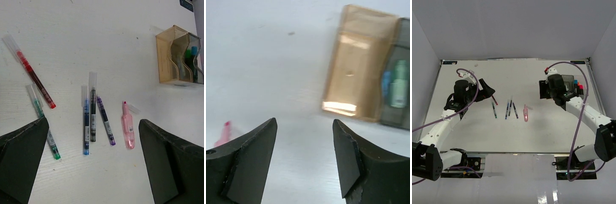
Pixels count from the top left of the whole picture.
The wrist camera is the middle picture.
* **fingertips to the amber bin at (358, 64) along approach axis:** 17 centimeters
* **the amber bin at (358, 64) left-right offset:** Right by 9 centimeters
